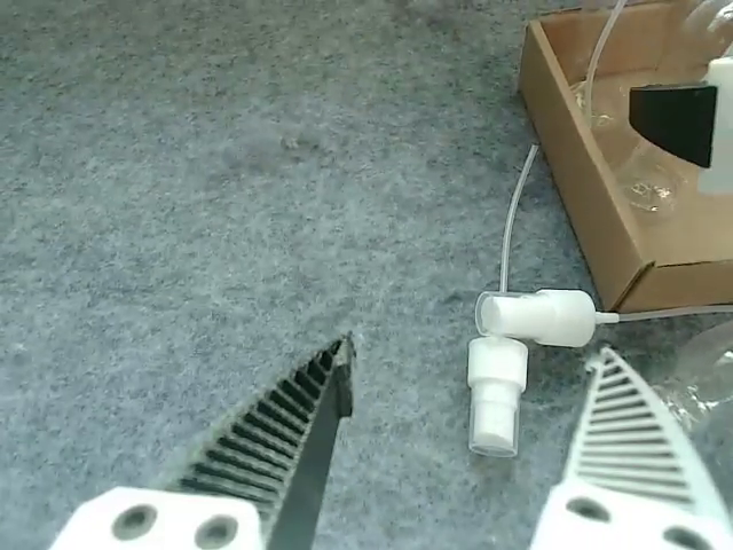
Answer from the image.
true distance the point at (x=456, y=142) to the point at (x=669, y=474): 22.1 cm
cardboard box pixel: (x=584, y=219)
